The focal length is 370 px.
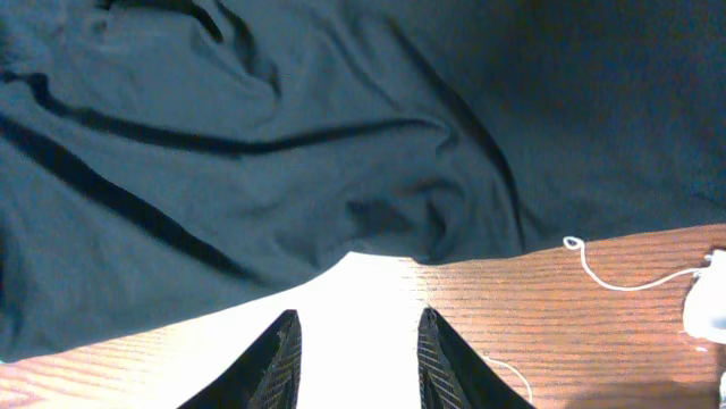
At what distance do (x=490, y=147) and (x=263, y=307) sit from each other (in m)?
0.174

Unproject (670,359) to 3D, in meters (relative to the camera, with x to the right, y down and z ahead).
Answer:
(0.172, 0.087, 0.202)

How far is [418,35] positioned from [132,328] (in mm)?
278

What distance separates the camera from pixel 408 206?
21.8 cm

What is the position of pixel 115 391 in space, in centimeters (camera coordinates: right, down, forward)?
(-18.6, 14.3, 27.7)

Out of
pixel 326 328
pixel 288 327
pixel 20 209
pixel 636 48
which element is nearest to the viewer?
pixel 288 327

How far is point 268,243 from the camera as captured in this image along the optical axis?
23.8cm

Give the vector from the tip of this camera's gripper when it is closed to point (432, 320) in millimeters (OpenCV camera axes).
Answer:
(17, -8, -10)

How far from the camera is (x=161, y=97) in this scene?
0.782ft

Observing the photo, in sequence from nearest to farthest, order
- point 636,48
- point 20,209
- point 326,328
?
1. point 636,48
2. point 326,328
3. point 20,209

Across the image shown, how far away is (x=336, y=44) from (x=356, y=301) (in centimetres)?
15.5

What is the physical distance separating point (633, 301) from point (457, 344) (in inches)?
7.34

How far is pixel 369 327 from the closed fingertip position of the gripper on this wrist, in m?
0.145

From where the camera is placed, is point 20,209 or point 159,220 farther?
point 20,209

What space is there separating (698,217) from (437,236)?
13.4cm

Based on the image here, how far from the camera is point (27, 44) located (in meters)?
0.252

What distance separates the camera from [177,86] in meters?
0.235

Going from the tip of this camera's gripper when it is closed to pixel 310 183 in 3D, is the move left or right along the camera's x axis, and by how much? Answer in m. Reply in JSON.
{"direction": "left", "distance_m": 0.030}

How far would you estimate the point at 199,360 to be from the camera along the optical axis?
0.851ft

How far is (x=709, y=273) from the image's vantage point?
0.629 feet

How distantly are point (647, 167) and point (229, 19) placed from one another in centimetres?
25.1

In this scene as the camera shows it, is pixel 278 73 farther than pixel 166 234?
No

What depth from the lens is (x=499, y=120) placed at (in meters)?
0.203

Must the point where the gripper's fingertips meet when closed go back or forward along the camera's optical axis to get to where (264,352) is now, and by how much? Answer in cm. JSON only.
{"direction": "back", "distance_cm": 2.6}

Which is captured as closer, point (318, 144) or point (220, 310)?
point (318, 144)

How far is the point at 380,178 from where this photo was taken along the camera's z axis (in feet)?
0.719

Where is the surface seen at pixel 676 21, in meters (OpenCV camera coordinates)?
(0.157, -0.090, 0.181)
